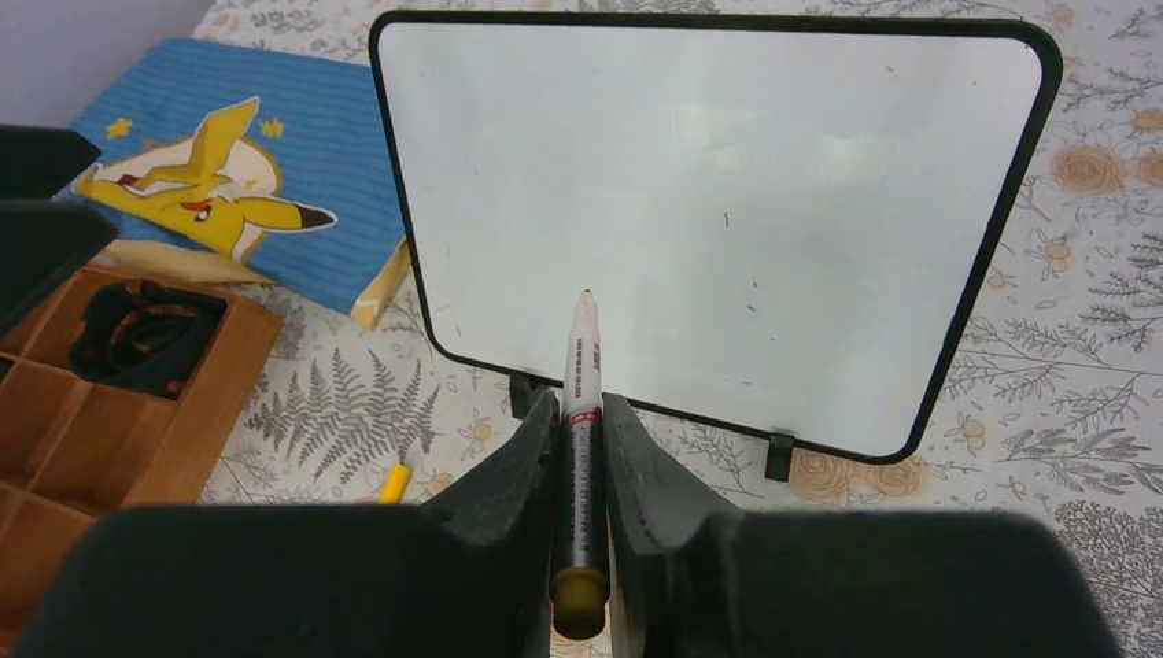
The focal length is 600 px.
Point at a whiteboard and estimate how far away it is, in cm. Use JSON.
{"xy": [724, 172], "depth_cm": 26.4}
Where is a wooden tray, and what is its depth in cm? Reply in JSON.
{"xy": [107, 448], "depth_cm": 44.5}
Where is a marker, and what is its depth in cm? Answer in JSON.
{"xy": [579, 558], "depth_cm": 9.5}
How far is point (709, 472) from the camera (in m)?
0.36
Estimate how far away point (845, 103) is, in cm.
23.1
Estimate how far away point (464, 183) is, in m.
0.32
